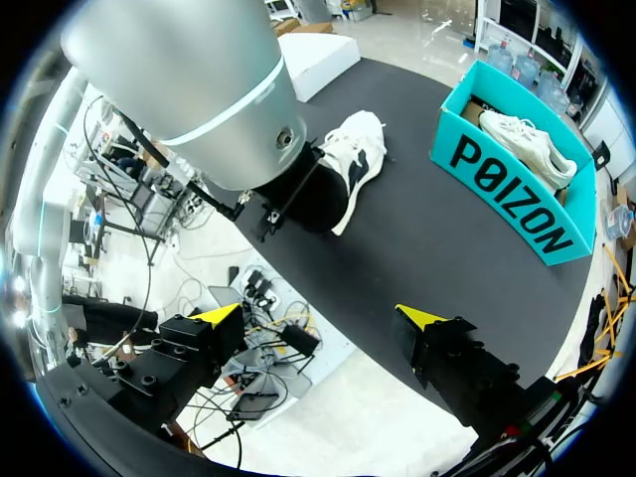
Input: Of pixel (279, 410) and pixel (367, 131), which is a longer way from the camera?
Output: Pixel (279, 410).
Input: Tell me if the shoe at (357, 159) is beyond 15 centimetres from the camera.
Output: Yes.
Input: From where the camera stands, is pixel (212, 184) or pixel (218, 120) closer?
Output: Pixel (218, 120).
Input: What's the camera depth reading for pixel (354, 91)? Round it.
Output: 51 centimetres.
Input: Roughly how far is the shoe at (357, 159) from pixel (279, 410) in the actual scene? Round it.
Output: 112 centimetres.
